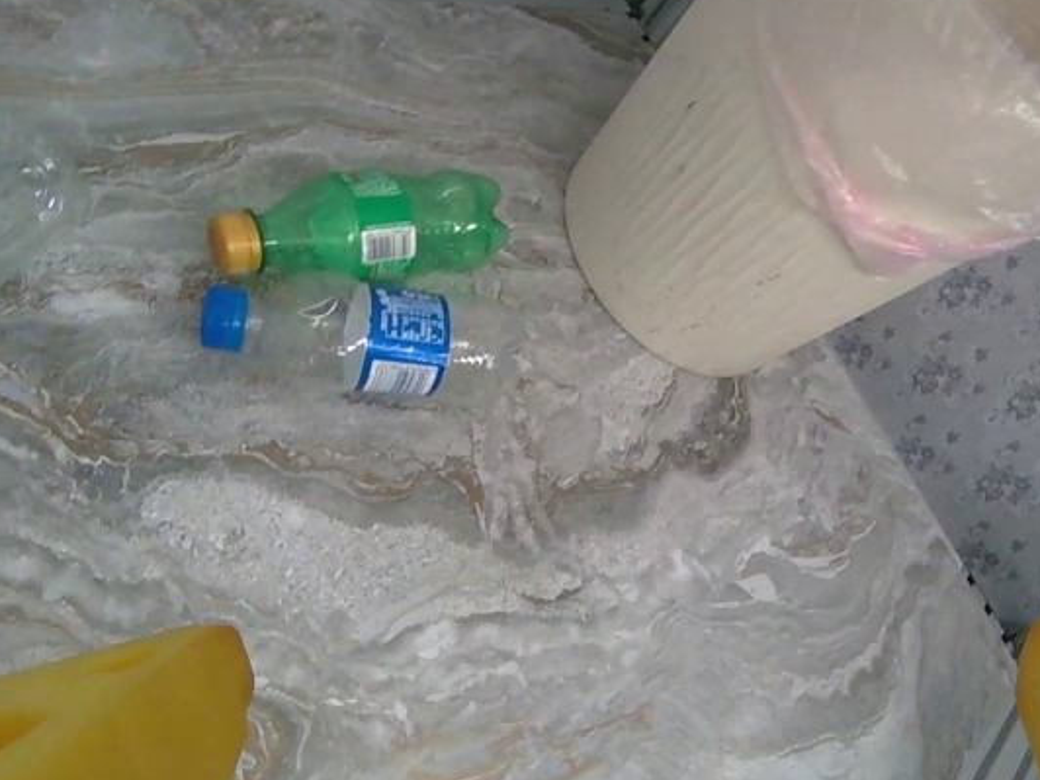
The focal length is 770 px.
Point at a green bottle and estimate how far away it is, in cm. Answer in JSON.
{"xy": [366, 231], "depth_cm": 39.5}
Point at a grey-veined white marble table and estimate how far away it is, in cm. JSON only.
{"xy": [571, 691], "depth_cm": 41.6}
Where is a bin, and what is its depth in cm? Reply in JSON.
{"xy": [708, 241], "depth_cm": 46.6}
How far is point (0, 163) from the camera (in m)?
0.306
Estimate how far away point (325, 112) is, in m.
0.484
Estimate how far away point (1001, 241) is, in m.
0.413
